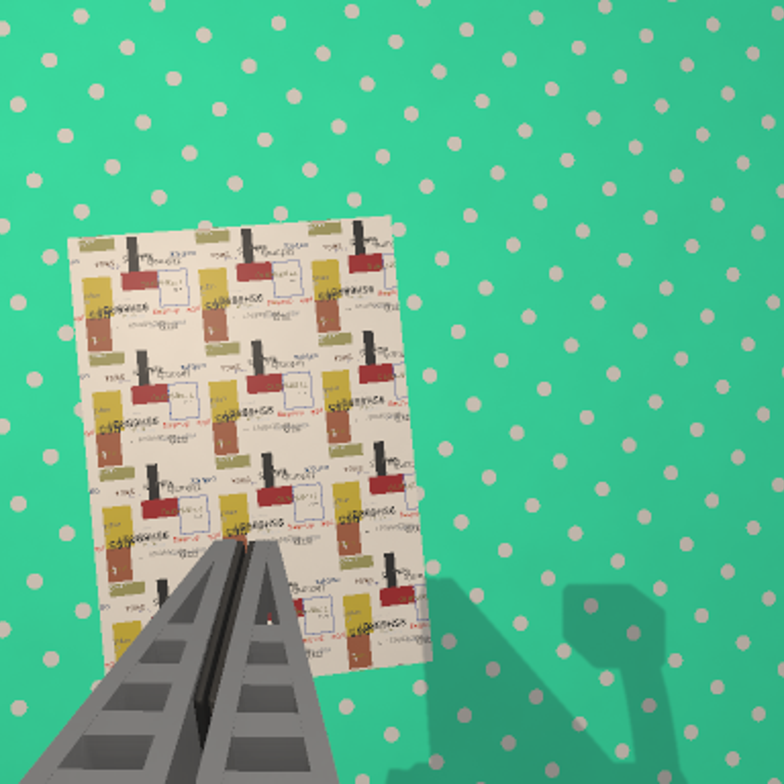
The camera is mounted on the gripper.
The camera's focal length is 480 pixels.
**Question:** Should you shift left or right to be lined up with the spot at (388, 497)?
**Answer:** right

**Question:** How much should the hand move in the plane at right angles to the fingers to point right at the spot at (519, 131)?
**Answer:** 14.3 cm to the right, 10.9 cm up

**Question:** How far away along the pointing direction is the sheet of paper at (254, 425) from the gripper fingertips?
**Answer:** ~19.7 cm

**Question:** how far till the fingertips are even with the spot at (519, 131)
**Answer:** ~29.1 cm

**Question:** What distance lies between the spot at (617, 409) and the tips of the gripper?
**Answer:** ~30.9 cm

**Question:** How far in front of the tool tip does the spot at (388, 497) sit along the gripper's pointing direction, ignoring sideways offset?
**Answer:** ~18.3 cm

